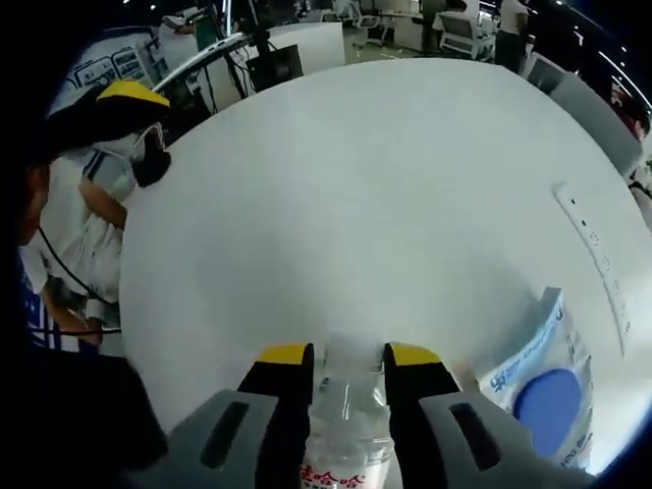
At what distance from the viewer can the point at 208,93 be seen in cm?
104.6

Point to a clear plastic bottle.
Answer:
(344, 428)

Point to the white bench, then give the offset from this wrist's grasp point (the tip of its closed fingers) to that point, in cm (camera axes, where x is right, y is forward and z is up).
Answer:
(387,204), offset (2.8, 5.6, 9.4)

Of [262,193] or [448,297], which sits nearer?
[448,297]

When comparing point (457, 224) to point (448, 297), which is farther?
point (457, 224)

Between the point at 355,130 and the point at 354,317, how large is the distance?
209 millimetres

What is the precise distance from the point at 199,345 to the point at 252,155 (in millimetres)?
220

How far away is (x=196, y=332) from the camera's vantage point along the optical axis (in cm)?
14.8

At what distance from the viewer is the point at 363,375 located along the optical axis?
129 millimetres

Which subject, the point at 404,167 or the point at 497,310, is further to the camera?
the point at 404,167

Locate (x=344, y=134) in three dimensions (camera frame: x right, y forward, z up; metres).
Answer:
(0.002, 0.230, 0.134)

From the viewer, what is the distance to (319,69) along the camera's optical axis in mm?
1338

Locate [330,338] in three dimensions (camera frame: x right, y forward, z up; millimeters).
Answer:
(-9, 142, -64)

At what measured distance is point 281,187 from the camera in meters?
0.203

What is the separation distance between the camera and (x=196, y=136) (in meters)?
0.289

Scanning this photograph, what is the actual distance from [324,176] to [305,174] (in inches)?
0.82

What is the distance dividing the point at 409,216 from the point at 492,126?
0.797ft

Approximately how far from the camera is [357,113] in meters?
0.250

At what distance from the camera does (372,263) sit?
163mm
